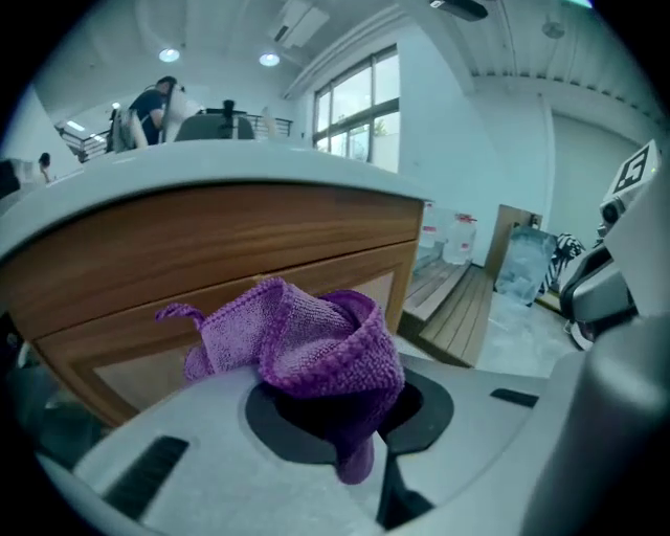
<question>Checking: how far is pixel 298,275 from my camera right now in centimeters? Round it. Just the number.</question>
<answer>15</answer>
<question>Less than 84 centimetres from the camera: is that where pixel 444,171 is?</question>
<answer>No</answer>
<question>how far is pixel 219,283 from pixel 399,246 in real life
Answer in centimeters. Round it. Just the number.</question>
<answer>24</answer>
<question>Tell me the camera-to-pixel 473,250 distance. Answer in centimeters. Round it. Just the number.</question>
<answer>188</answer>
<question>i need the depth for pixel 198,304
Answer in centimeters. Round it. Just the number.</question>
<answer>10</answer>
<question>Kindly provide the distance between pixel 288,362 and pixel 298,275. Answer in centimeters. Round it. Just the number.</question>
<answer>9</answer>
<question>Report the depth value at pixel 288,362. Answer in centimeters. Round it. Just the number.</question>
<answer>7</answer>
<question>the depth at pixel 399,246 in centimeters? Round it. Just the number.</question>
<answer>25</answer>
